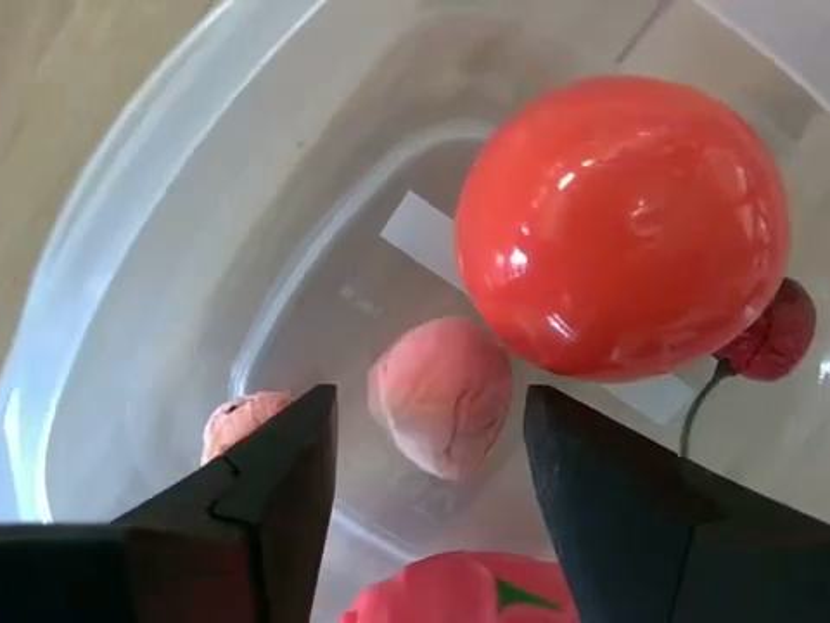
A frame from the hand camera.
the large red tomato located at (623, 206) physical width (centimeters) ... 5.3
